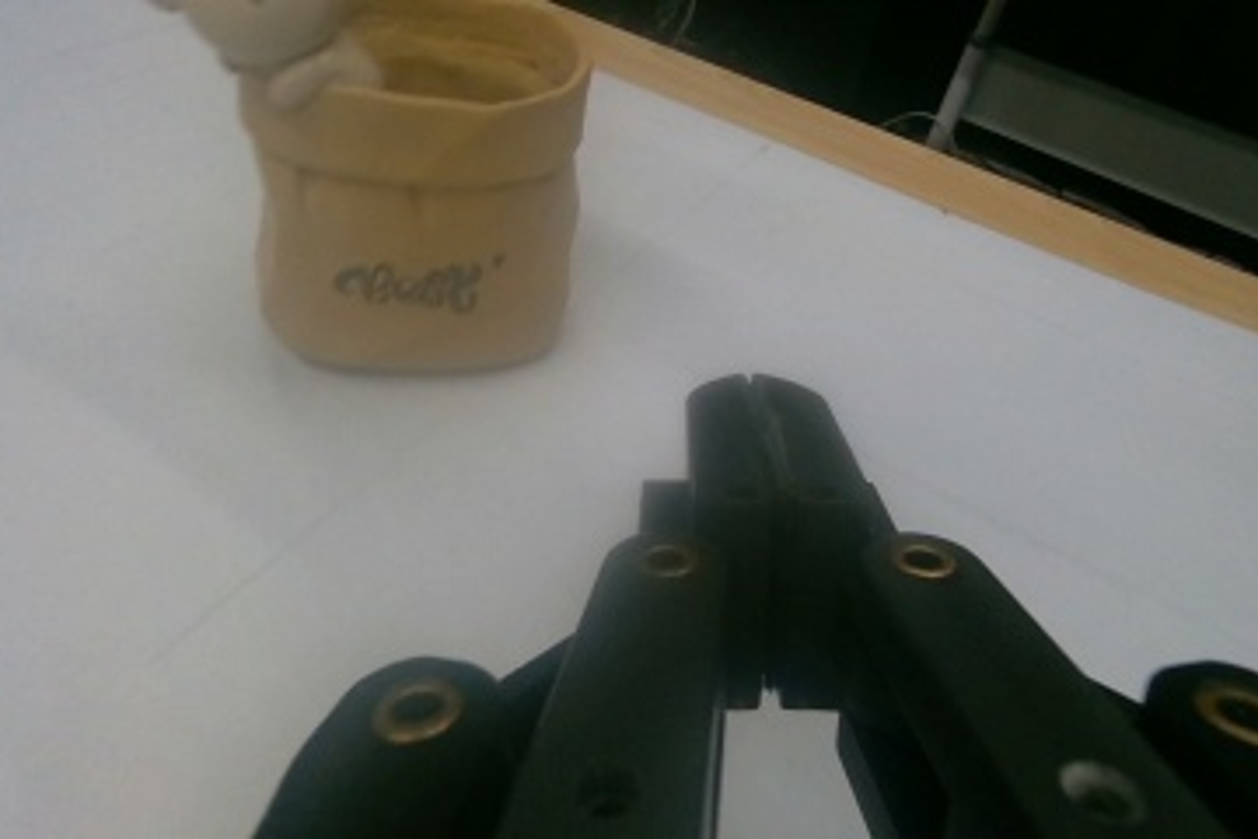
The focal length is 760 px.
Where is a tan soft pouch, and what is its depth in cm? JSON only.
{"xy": [417, 169], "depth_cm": 15.8}
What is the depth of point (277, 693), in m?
0.142
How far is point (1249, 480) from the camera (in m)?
0.224
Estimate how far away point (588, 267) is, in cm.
24.9
